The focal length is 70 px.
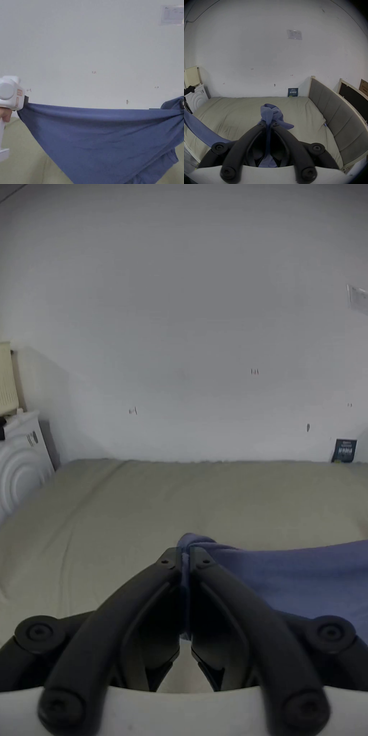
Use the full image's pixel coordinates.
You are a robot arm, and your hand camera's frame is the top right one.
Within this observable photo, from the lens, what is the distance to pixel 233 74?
1.010 metres

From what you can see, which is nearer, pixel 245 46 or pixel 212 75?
pixel 245 46

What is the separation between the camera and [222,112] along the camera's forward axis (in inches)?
28.15

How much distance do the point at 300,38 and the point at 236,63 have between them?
3.659 ft

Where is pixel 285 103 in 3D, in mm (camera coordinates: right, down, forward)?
(137, 161, 948)

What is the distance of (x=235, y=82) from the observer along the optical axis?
1.079 m

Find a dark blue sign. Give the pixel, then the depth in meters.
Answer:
[292, 92], 1.173 meters

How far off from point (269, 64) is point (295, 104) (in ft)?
2.281

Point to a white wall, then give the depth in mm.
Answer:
(254, 49), 859 mm

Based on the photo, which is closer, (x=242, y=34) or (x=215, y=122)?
(x=215, y=122)

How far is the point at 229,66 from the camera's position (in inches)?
37.24

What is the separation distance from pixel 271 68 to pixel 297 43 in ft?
1.881

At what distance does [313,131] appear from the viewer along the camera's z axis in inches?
19.72

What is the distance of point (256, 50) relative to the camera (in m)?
0.870

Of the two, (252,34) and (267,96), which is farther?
(267,96)

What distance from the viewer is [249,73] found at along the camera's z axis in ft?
3.347

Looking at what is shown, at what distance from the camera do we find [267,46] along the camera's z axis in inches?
33.28

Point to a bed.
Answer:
[254, 111]

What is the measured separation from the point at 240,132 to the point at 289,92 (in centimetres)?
94.8

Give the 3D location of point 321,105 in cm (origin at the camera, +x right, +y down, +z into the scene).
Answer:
(54.9, 16.2, 69.3)
